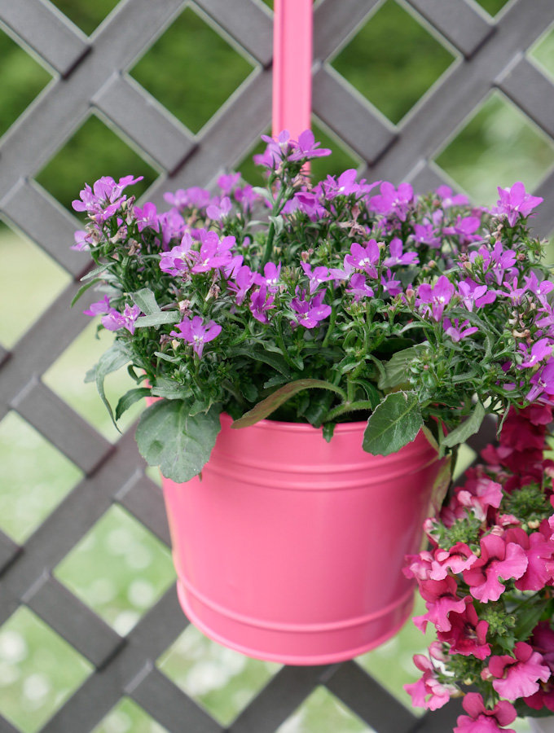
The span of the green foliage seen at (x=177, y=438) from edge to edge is 4.0 centimeters.
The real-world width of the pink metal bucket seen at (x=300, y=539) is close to 14.9 centimeters.
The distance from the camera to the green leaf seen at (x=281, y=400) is 50.7 centimeters.
